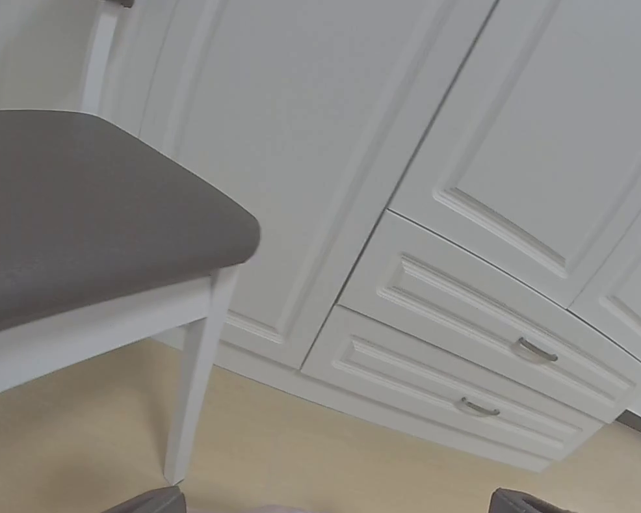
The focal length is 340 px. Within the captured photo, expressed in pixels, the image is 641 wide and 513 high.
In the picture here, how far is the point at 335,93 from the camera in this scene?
461 millimetres

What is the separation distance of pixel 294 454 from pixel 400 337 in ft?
0.989

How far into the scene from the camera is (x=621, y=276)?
503mm

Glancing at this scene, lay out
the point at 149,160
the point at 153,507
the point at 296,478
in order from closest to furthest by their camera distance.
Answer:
the point at 153,507 < the point at 149,160 < the point at 296,478

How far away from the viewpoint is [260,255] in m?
0.568

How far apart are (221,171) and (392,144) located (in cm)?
25.8

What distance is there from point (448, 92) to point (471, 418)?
0.656m

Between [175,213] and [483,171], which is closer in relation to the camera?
[175,213]

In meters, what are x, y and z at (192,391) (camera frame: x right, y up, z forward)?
(-0.142, -0.143, 0.335)

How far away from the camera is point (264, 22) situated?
0.431 m

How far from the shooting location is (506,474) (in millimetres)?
699

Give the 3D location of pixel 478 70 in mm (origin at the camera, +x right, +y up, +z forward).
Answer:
(212, 267, 425)

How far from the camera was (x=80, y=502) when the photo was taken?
13.04 inches

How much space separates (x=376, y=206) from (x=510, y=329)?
0.339 meters

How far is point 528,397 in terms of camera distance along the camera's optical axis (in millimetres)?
622

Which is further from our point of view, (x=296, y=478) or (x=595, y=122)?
(x=296, y=478)

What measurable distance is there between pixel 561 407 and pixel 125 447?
912mm

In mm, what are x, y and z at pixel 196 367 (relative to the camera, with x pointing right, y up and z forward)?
(-127, -108, 317)

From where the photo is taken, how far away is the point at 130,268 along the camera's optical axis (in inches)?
6.78

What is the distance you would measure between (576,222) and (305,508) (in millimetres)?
669

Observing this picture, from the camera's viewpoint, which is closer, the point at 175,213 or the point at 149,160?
the point at 175,213

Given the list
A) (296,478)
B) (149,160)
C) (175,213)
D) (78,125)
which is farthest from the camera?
(296,478)

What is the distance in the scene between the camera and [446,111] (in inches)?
17.81
